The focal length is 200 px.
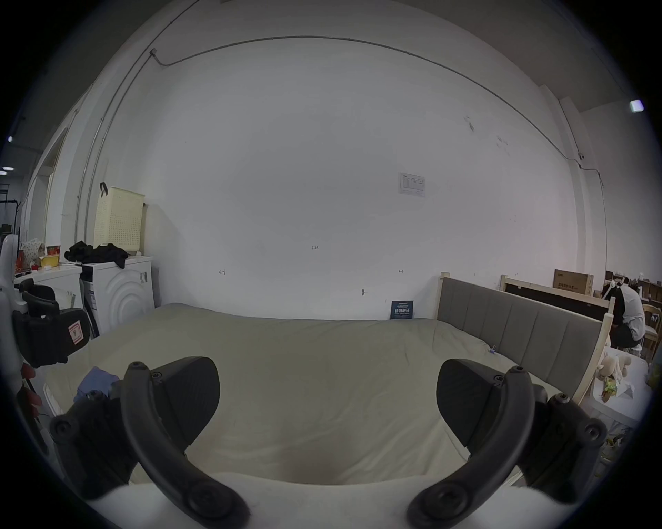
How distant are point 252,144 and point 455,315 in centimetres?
179.0

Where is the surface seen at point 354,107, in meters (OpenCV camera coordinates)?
(0.179, -1.211, 1.182)

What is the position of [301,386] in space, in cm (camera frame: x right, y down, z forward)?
(-9.8, 40.4, 56.6)

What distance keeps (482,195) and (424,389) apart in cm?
166.6

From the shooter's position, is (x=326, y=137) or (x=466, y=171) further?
(x=466, y=171)

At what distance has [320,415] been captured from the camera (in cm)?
44.4

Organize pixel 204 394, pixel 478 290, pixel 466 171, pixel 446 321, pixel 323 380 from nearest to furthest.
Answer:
pixel 204 394 < pixel 323 380 < pixel 478 290 < pixel 446 321 < pixel 466 171

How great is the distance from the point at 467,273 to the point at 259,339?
5.220 ft

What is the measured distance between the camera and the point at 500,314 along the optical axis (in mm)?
701

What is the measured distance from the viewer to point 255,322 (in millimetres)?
1067

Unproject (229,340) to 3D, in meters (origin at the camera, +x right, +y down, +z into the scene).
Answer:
(-0.482, 0.356, 0.803)

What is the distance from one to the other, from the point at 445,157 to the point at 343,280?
1.31 metres

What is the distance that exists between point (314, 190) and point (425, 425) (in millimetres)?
1313

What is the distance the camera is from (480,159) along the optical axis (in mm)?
1302

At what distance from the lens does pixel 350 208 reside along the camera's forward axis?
1.25m

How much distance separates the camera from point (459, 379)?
6.6cm

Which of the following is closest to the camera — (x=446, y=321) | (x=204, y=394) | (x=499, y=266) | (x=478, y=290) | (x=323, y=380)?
(x=204, y=394)

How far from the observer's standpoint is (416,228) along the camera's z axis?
4.279 feet

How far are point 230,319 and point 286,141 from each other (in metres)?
1.24

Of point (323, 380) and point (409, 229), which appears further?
point (409, 229)

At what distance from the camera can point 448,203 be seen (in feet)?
4.30

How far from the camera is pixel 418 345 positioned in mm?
869

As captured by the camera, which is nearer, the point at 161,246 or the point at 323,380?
the point at 323,380
